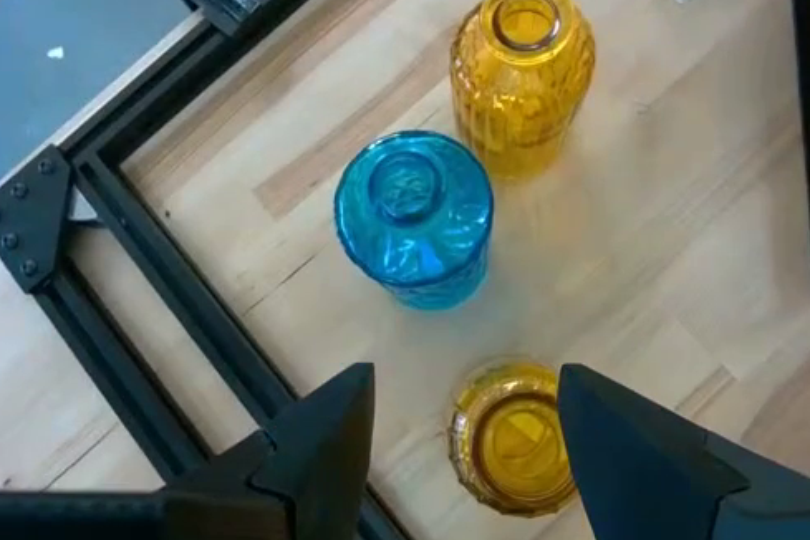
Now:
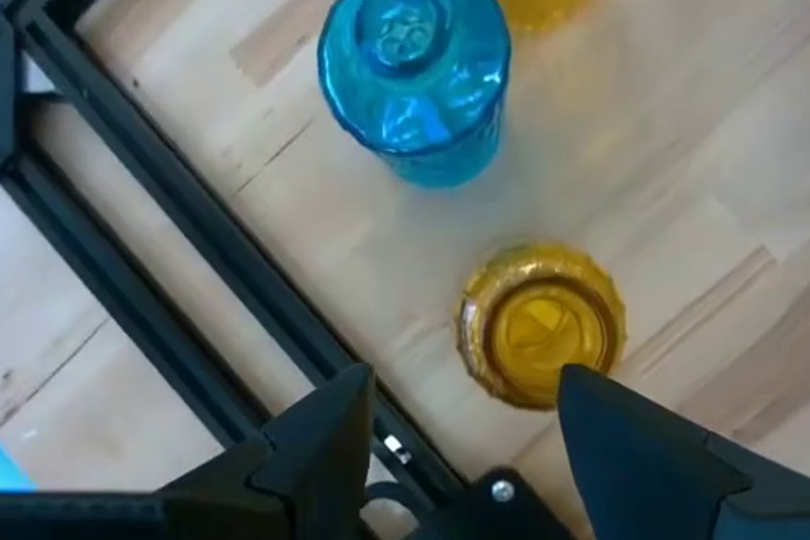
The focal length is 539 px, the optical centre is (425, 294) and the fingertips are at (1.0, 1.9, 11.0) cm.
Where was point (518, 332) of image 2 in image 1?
[504, 443]
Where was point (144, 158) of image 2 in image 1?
[170, 278]
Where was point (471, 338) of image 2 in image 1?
[461, 448]
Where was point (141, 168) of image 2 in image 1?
[166, 287]
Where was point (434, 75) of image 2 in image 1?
[431, 223]
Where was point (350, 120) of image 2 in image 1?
[359, 256]
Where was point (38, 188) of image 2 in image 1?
[69, 302]
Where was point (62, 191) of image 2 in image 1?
[90, 305]
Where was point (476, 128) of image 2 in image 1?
[466, 265]
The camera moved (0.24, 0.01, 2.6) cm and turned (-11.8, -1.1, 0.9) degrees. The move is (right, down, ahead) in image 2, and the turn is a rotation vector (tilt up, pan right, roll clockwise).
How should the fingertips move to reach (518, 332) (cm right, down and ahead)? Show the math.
Same point in image 1: (504, 443)
Lens distortion: small
Corrected for the turn = (504, 443) rotated by (11.8, 1.1, -0.9) degrees = (513, 327)
Disparity in x = 513 - 518 = -5 px, too small to triangulate
Depth ≈ 16.1 cm
Right of the camera = (x - centre x) × depth / focal length = (518 - 425) × 16.1 / 539 = 2.8 cm
Down from the camera = (y - centre y) × depth / focal length = (332 - 294) × 16.1 / 539 = 1.1 cm
Offset = (right, down, depth) - fingertips = (2.8, 1.1, 16.1) - (1.0, 1.9, 11.0) = (1.8, -0.8, 5.1) cm
Between the fingers? no
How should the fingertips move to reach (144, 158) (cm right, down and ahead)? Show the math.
Same point in image 1: (170, 278)
Lens distortion: small
Corrected for the turn = (170, 278) rotated by (11.8, 1.1, -0.9) degrees = (175, 169)
Disparity in x = 175 - 144 = 31 px
Pixels from centre = 175 - 425 = -250 px
Depth = (focal length × move right - pixels from centre × move ahead) / disparity = (539 × 0.24 - (-250) × 2.6) / 31 = (129.36 - (-650)) / 31 = 779.36 / 31 = 25.1 cm
Right of the camera = (x - centre x) × depth / focal length = (144 - 425) × 25.1 / 539 = -13.1 cm
Down from the camera = (y - centre y) × depth / focal length = (158 - 294) × 25.1 / 539 = -6.3 cm
Offset = (right, down, depth) - fingertips = (-13.1, -6.3, 25.1) - (1.0, 1.9, 11.0) = (-14.1, -8.2, 14.1) cm
Between the fingers? no
